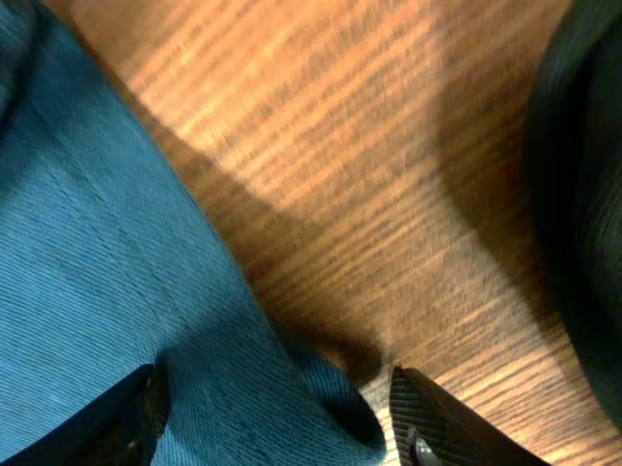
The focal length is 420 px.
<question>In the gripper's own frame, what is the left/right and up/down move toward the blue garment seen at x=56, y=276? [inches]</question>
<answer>left: 2.1, up: 0.8</answer>
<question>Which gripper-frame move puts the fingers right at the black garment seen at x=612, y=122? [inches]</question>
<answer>right: 2.0, up: 2.4, back: 0.3</answer>
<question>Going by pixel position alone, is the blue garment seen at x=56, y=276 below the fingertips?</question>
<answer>no</answer>
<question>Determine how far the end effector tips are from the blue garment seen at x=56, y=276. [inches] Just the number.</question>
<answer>2.3</answer>
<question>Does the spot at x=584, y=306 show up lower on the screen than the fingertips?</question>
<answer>no</answer>
